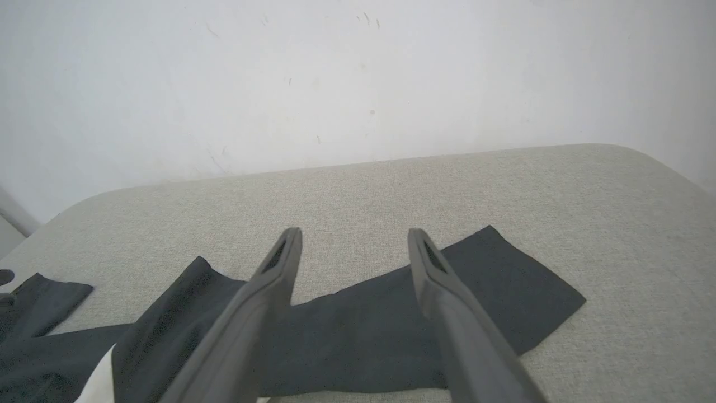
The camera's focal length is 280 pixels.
The actual distance between the point at x=387, y=214 and the point at x=565, y=265 is close to eighteen centimetres.
The estimated distance from the point at x=637, y=205 to the point at x=540, y=132 is thirty-two centimetres.
Looking at the point at x=387, y=214 and the point at x=540, y=132, the one further back is the point at x=540, y=132.
Going straight from the point at x=265, y=244 to the point at x=561, y=76 covers sixty centimetres.
Subtracting the depth of the point at x=565, y=265 from that of the point at x=265, y=244 gives seven centimetres.
Along the camera's viewing axis, the point at x=637, y=205 is thirty-one centimetres out.
